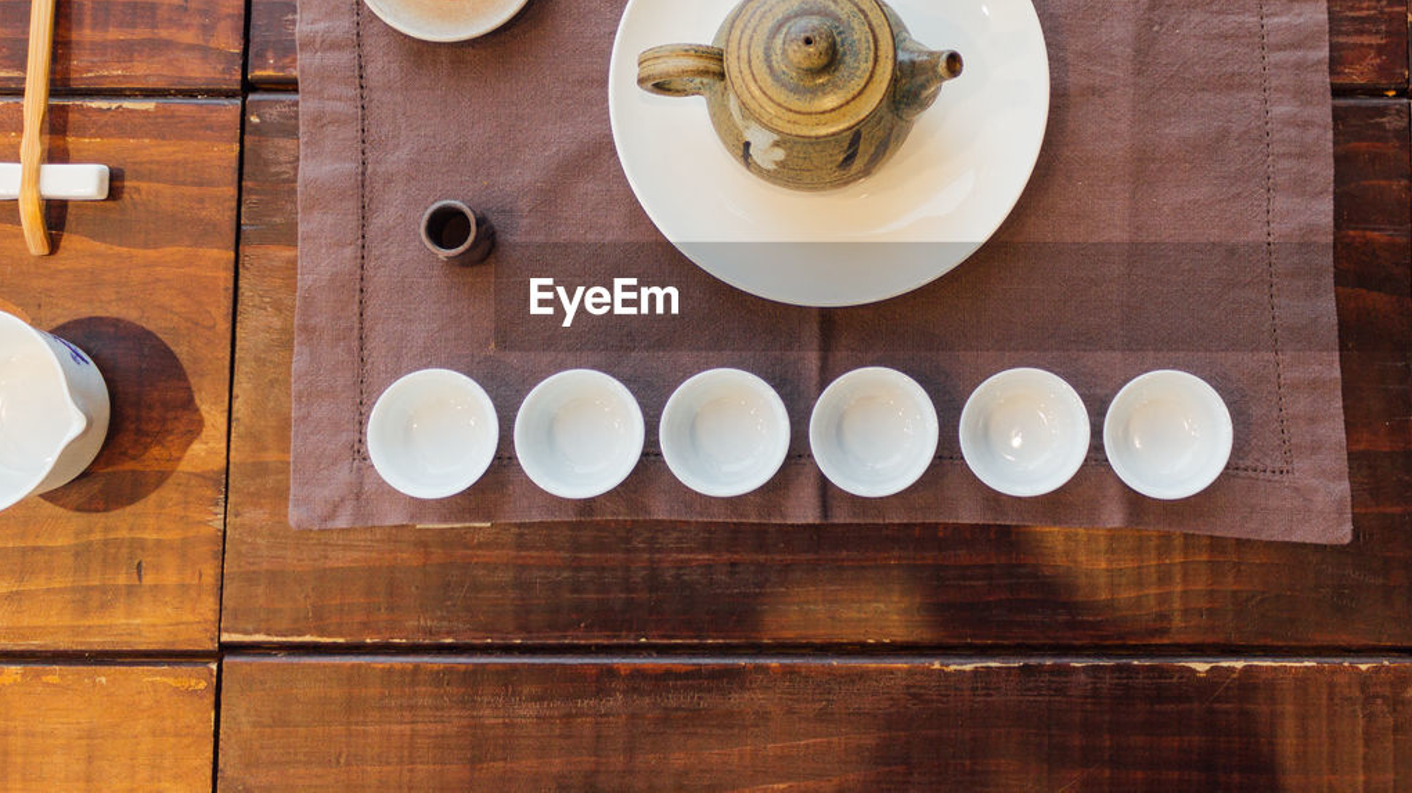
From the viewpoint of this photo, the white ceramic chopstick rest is 22.3 in away.
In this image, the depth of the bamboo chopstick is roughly 22.5 in.
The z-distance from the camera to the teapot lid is 17.4 in.
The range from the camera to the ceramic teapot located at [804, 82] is 17.7 in.
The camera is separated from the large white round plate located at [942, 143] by 21.0 in.
